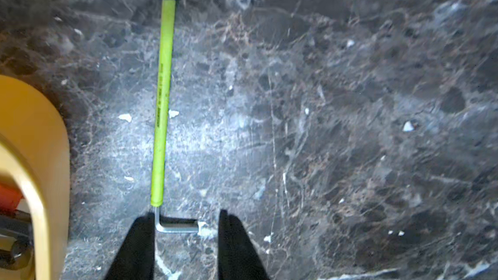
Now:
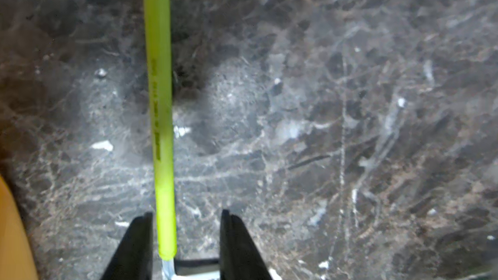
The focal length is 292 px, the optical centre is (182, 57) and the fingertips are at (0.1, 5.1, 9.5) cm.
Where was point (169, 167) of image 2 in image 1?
[163, 139]
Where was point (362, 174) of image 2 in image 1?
[287, 161]
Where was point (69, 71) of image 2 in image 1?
[115, 67]
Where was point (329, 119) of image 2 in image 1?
[263, 117]
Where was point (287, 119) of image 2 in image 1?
[237, 114]
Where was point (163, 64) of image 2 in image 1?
[167, 67]
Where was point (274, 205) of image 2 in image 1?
[229, 178]
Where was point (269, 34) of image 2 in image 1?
[226, 59]
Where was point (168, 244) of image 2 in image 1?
[157, 193]
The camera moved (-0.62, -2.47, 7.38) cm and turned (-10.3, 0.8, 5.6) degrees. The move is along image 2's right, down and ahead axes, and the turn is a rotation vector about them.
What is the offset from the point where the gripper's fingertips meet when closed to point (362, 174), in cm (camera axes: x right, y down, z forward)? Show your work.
Match in image 1: (287, 161)
Lens distortion: small
With the camera's turn undone = (287, 161) rotated by (10.3, -0.8, -5.6) degrees = (285, 95)
Parallax in y = 95 - 174 = -79 px
Pixels from centre = 95 - 57 = 38 px
Depth = (focal length · move down - pixels from centre · move ahead) / parallax = (292 · (-2.47) - 38 · 7.38) / (-79) = (-721.24 - 280.44) / (-79) = -1001.68 / (-79) = 12.7 cm
Right of the camera ≈ 7.8 cm
Down from the camera ≈ 4.7 cm
Offset = (right, down, depth) - fingertips = (7.8, 4.7, 12.7) - (0.1, 5.1, 9.5) = (7.7, -0.4, 3.2) cm
Between the fingers? no
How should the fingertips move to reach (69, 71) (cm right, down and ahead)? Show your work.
Match in image 1: (115, 67)
Lens distortion: small
With the camera's turn undone = (115, 67) rotated by (10.3, -0.8, -5.6) degrees = (109, 21)
Parallax in y = 21 - 71 = -50 px
Pixels from centre = 21 - 57 = -36 px
Depth = (focal length · move down - pixels from centre · move ahead) / parallax = (292 · (-2.47) - (-36) · 7.38) / (-50) = (-721.24 - (-265.68)) / (-50) = -455.56 / (-50) = 9.1 cm
Right of the camera = (x - centre x) · depth / focal length = (69 - 182) · 9.1 / 292 = -3.5 cm
Down from the camera = (y - centre y) · depth / focal length = (71 - 57) · 9.1 / 292 = 0.4 cm
Offset = (right, down, depth) - fingertips = (-3.5, 0.4, 9.1) - (0.1, 5.1, 9.5) = (-3.6, -4.7, -0.4) cm
Between the fingers? no
